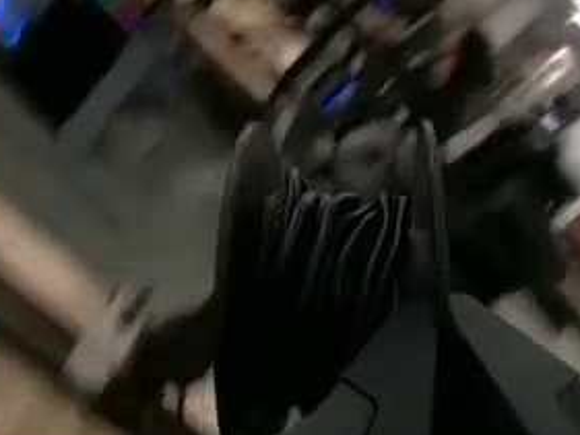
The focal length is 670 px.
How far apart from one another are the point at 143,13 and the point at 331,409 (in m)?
2.187

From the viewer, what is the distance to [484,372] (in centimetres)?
7.5

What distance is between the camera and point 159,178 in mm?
2833

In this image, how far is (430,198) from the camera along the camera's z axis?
11.7 cm

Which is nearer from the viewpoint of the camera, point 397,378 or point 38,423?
point 397,378

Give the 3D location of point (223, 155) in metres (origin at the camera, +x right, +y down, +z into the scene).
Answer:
(-0.307, -0.302, 3.302)

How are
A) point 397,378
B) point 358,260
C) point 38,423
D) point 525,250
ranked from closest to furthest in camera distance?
point 397,378
point 358,260
point 525,250
point 38,423

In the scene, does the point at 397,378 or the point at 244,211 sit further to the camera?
the point at 244,211

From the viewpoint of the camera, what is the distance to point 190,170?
3.029 metres

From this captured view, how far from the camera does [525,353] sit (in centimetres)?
7.8

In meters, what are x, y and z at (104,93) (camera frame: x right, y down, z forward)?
(-0.614, -0.418, 2.328)

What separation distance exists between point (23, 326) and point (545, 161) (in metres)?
0.672

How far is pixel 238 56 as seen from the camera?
2.135 m

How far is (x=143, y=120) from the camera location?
9.636ft

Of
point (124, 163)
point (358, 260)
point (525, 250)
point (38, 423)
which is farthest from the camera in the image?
point (124, 163)

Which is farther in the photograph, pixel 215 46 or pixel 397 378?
pixel 215 46

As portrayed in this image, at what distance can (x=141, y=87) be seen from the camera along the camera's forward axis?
7.700ft

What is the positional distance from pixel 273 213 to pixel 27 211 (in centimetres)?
221.2

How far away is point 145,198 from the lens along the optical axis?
2674mm

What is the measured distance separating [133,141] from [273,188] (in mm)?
2824

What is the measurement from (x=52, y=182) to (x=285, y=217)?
2.376 metres

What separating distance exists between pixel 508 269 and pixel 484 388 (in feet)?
0.951

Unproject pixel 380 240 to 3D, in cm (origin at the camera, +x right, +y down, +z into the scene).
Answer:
(1.7, 0.4, 12.0)
